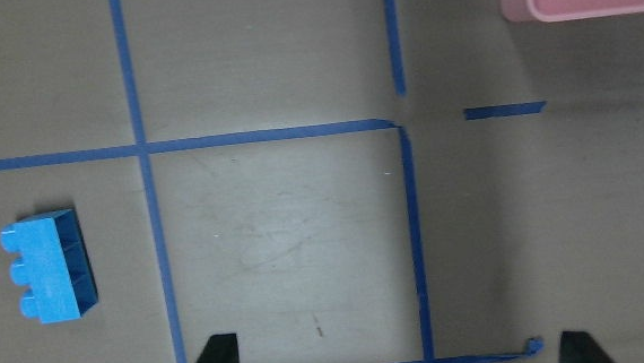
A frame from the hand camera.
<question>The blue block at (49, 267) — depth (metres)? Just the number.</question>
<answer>0.464</answer>
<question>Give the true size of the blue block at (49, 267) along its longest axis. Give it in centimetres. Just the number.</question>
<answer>9.8</answer>
